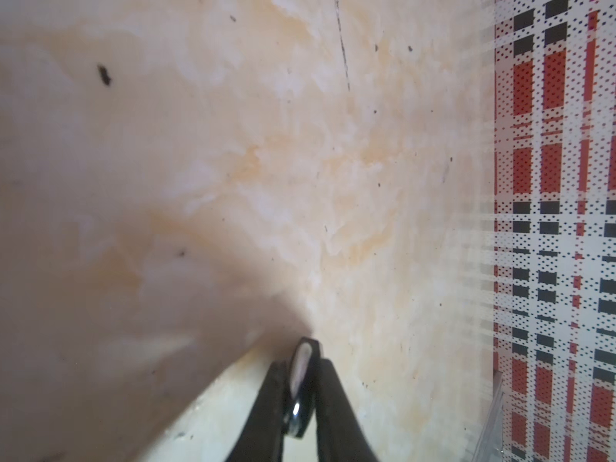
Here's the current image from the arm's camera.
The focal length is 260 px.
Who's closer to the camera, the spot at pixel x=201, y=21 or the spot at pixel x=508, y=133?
Going with the spot at pixel x=201, y=21.
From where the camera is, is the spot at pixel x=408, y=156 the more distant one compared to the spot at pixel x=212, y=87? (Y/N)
Y
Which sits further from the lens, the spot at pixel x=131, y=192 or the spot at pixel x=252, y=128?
The spot at pixel x=252, y=128 is the farther one.
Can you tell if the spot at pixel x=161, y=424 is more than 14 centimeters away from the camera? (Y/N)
N
